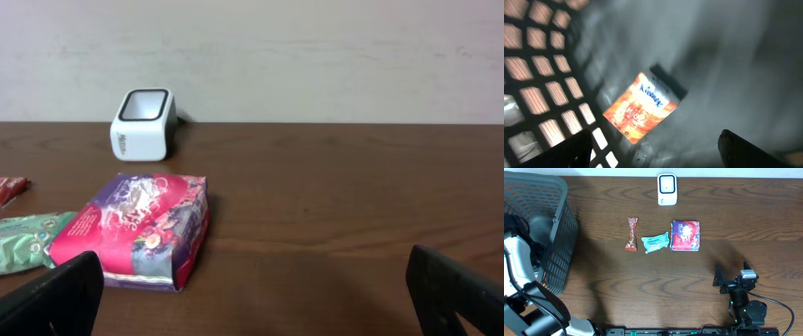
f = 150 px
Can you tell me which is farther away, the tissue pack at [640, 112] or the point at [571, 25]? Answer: the point at [571, 25]
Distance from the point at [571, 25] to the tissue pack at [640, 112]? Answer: 14.4 centimetres
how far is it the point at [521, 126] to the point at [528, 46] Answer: 8.2 centimetres
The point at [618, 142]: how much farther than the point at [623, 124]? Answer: 3.3 centimetres
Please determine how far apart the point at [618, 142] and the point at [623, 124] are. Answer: 4.9 centimetres
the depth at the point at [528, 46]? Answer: 15.8 centimetres
